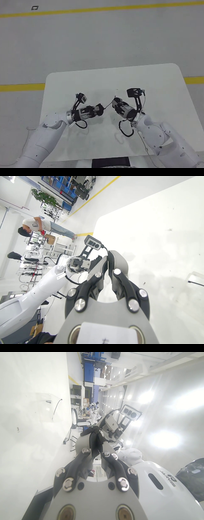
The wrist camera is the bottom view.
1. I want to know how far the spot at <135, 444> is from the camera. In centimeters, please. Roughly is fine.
approximately 465 cm
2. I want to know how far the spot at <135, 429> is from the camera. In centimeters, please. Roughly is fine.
approximately 464 cm
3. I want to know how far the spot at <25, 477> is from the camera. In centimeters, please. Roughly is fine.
approximately 20 cm
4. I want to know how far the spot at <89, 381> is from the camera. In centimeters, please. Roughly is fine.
approximately 463 cm
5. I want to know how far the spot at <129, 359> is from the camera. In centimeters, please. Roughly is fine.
approximately 391 cm
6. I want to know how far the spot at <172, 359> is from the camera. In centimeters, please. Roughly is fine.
approximately 313 cm
